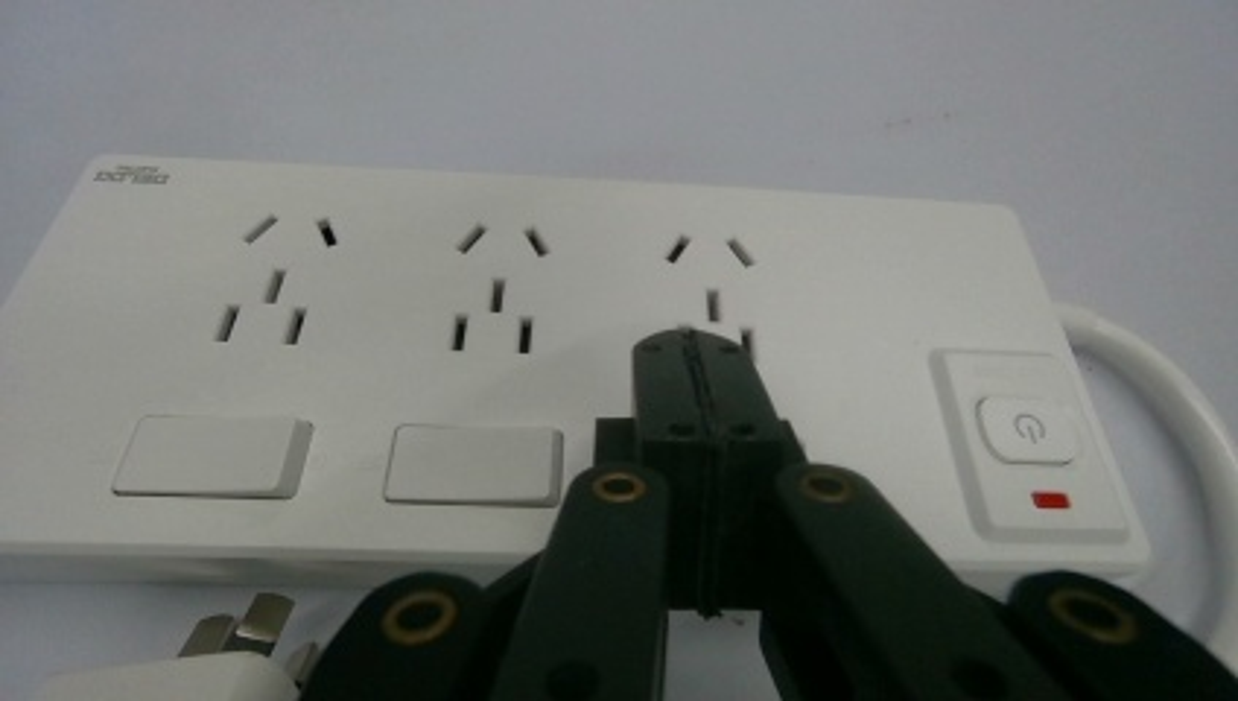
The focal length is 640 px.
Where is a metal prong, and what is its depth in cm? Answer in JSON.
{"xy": [211, 632], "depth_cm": 10.9}
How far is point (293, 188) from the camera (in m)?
0.138
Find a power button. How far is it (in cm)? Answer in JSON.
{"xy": [1026, 424], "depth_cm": 12.0}
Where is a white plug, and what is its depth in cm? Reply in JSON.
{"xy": [220, 670], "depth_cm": 8.5}
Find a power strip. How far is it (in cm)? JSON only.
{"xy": [316, 346], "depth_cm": 11.9}
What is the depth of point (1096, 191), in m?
0.192
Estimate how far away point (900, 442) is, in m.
0.117
